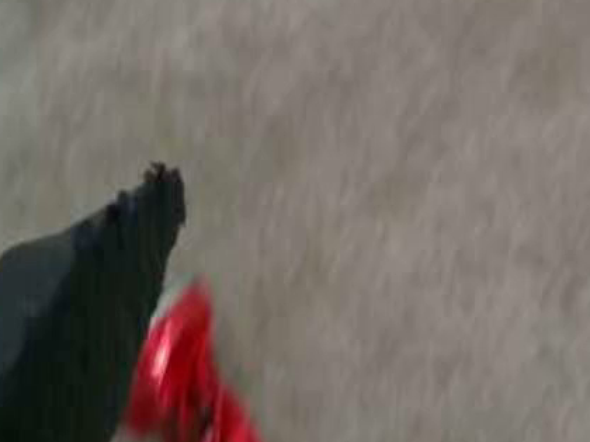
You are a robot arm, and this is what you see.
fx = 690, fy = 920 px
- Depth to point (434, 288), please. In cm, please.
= 36.7
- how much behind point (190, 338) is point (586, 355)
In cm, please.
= 9.2
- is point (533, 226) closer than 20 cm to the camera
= No.
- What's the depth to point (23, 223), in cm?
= 34.2
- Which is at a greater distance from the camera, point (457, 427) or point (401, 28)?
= point (401, 28)
